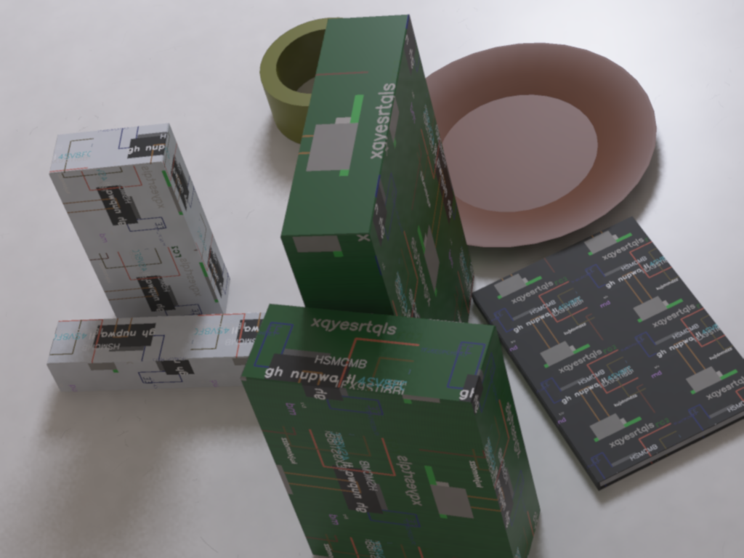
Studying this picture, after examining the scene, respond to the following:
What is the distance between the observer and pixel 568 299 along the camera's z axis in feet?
4.734

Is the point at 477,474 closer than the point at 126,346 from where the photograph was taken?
Yes

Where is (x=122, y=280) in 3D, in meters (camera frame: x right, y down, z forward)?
(-0.188, 0.001, 1.484)

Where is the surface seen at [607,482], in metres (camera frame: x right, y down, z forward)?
(0.160, 0.139, 1.343)

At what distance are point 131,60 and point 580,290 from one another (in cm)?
50.3

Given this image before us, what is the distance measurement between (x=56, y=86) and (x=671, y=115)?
543 millimetres

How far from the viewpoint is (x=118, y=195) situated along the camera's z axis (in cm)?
141.0

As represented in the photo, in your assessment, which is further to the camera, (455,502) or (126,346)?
(126,346)

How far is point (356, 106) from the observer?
1.243m

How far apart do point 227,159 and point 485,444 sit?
511mm

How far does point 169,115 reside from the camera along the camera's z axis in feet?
5.492

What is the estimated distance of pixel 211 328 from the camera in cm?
146.0

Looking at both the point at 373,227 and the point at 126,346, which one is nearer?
the point at 373,227

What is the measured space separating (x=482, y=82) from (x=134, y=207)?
34.0cm

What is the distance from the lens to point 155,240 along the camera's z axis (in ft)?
4.744

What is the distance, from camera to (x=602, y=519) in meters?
1.326

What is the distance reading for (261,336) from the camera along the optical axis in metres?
1.222
